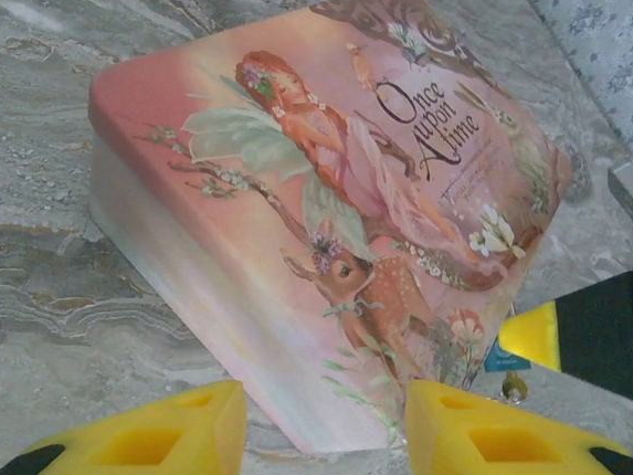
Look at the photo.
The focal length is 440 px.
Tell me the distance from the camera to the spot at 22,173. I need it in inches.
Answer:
8 in
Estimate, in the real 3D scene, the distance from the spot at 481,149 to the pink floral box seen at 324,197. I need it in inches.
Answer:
5 in
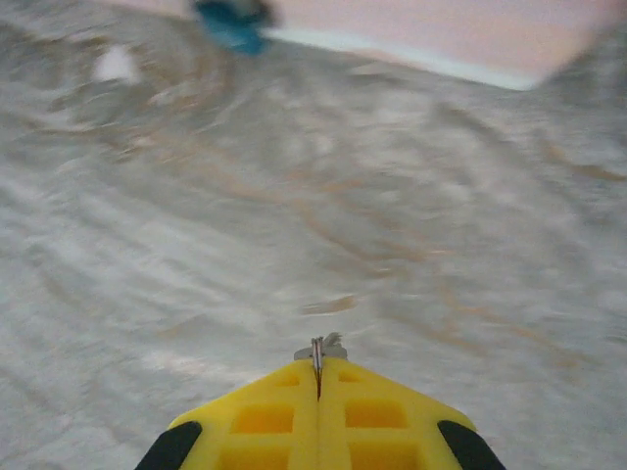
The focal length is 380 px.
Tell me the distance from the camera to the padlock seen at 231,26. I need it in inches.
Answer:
5 in
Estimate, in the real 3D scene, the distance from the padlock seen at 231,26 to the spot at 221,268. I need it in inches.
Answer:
4 in
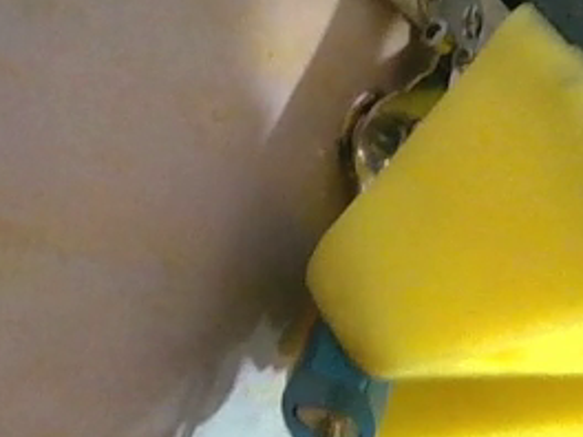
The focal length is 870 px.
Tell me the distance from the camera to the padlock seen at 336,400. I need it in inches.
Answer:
4 in
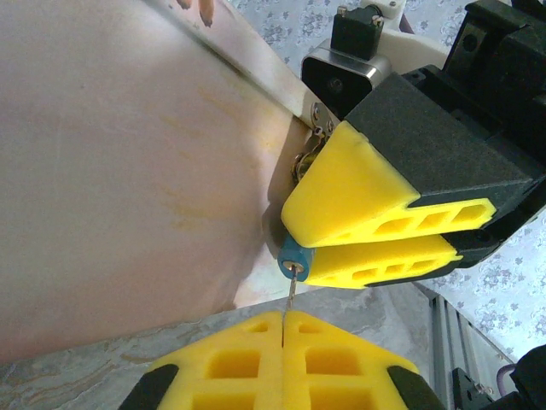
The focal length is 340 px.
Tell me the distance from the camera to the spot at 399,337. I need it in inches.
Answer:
17 in
